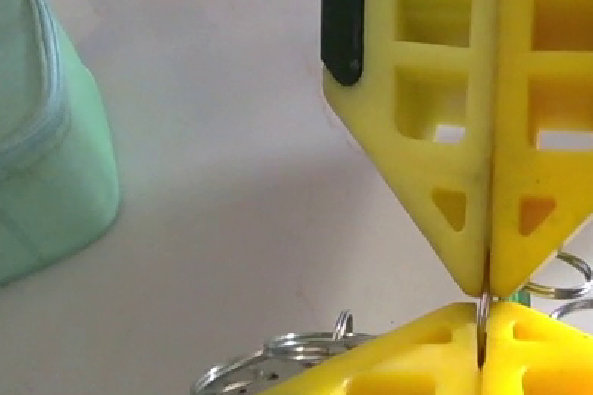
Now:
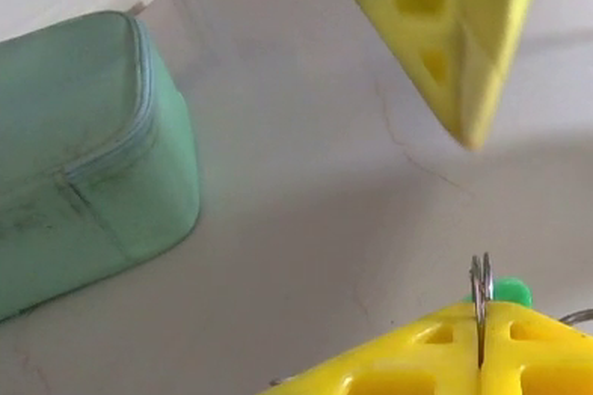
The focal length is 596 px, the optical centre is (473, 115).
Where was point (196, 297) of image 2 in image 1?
[123, 298]
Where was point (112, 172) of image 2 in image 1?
[19, 168]
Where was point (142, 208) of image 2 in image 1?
[55, 205]
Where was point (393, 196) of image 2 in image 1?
[332, 184]
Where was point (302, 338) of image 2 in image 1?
[244, 338]
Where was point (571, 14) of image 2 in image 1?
out of view
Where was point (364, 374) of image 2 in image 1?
on the gripper
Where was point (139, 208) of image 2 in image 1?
[52, 205]
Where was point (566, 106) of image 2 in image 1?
hidden
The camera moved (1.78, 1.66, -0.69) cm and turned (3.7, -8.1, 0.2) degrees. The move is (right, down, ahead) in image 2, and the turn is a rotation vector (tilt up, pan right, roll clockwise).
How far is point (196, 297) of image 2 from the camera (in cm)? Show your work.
Match in image 1: (123, 298)
Lens distortion: small
With the camera's turn undone = (123, 298) rotated by (-3.7, 8.1, -0.2) degrees = (223, 328)
Shift in y = 328 − 297 = 31 px
Pixels from centre = 328 − 115 = 213 px
Depth = (focal length × move down − pixels from centre × move ahead) / shift = (596 × 1.66 − 213 × (-0.69)) / 31 = (989.36 − (-146.97)) / 31 = 1136.33 / 31 = 36.7 cm
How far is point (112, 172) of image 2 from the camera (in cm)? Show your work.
Match in image 1: (19, 168)
Lens distortion: too large to triangulate
Depth ≈ 35.2 cm
